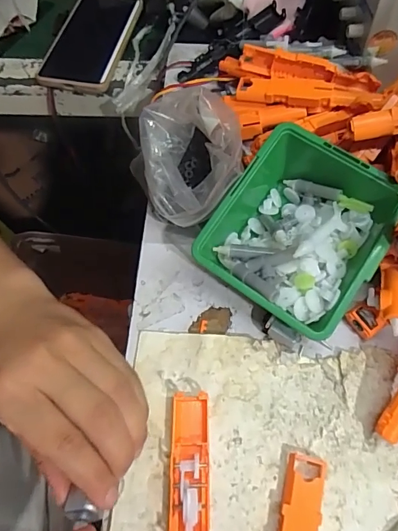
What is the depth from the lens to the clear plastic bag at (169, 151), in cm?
33.4
